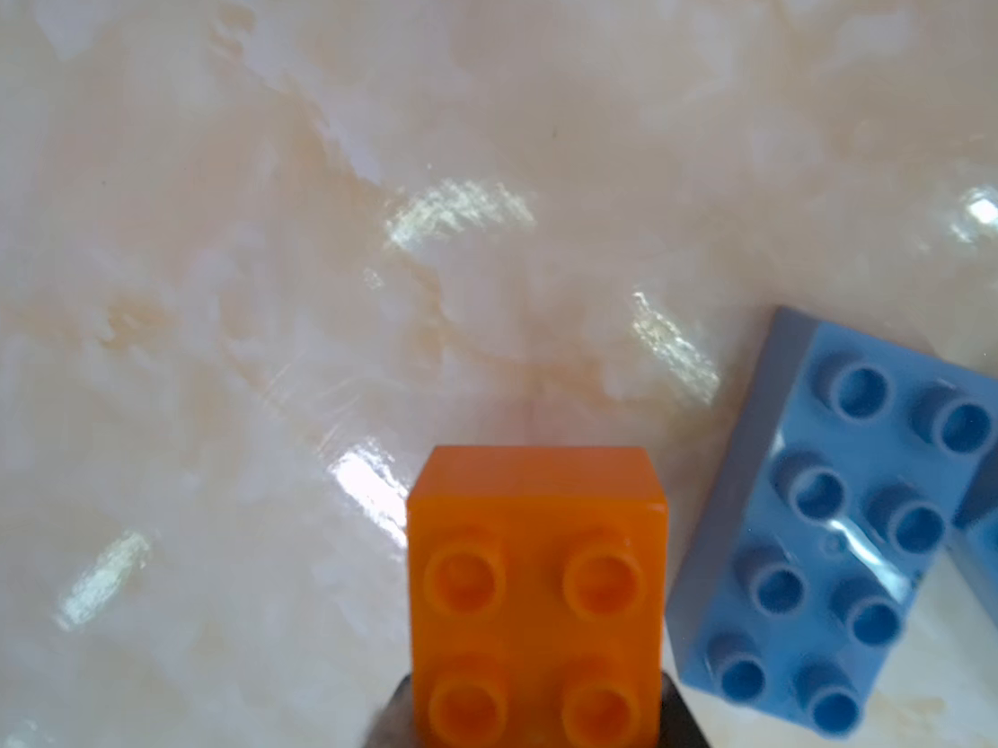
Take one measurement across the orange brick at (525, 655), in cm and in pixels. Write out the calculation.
Real size ≈ 2.9 cm
Endpoints: (413, 655), (660, 657)
Size in the image = sqrt((660 - 413)^2 + (657 - 655)^2) = 247 px
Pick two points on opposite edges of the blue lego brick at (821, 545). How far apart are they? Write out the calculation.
Real size ≈ 6.3 cm
Endpoints: (760, 709), (896, 345)
Size in the image = sqrt((896 - 760)^2 + (709 - 345)^2) = 389 px
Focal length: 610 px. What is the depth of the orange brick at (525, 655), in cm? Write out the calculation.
Distance from the camera = focal length * real size / size in the image = 610 * 2.9 / 247 = 7.2 cm
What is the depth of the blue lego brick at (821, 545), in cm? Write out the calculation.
Distance from the camera = focal length * real size / size in the image = 610 * 6.3 / 389 = 9.9 cm
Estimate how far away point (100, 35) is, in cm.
11.2
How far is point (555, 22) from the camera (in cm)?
10.6
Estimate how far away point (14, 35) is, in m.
0.113
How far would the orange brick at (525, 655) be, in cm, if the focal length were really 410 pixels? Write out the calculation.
Distance from the camera = focal length * real size / size in the image = 410 * 2.9 / 247 = 4.8 cm
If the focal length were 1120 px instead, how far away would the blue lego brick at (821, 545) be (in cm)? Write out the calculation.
Distance from the camera = focal length * real size / size in the image = 1120 * 6.3 / 389 = 18.1 cm
